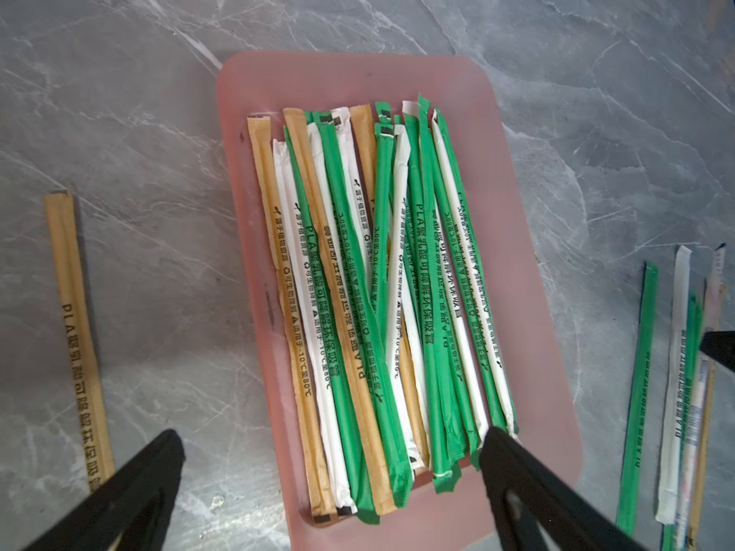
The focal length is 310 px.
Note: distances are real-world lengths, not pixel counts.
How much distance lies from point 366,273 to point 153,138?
154 millimetres

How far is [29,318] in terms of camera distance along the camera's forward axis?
0.143 metres

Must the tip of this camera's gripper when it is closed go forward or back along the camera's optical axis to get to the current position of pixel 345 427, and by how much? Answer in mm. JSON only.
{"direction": "forward", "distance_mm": 91}

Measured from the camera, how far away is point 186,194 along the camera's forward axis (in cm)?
17.9

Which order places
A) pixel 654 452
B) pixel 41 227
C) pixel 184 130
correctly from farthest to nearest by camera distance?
pixel 654 452 → pixel 184 130 → pixel 41 227

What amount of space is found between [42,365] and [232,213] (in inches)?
4.86

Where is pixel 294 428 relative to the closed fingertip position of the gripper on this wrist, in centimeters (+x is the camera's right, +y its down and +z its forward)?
(-3.5, 3.8, 8.9)

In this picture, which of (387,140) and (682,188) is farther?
(682,188)

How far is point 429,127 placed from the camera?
24.3 cm

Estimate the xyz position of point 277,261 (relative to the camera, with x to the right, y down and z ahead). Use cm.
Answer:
(-5.8, -0.9, 19.1)

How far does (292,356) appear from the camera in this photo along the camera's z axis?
0.610 feet

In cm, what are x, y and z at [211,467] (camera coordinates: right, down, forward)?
(-8.8, 10.1, 16.6)

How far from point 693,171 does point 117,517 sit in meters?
0.541

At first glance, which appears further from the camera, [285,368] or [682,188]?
[682,188]

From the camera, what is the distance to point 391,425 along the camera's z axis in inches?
7.24

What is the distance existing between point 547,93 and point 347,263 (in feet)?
0.871

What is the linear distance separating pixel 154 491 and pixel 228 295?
12.0 cm

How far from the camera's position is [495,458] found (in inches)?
3.82

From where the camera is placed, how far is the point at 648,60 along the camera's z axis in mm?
380

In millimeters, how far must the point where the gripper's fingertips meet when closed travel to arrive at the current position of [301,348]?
96

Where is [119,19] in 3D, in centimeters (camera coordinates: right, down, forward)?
(-15.8, -15.3, 17.8)

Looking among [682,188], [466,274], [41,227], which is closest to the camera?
[41,227]

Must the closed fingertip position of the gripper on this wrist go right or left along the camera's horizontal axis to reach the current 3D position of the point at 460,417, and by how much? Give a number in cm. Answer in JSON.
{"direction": "right", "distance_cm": 7.3}

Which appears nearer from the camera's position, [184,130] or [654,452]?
[184,130]

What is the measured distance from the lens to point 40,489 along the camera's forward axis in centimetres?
13.7

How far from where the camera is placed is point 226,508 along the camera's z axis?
166mm

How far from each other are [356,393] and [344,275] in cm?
6.8
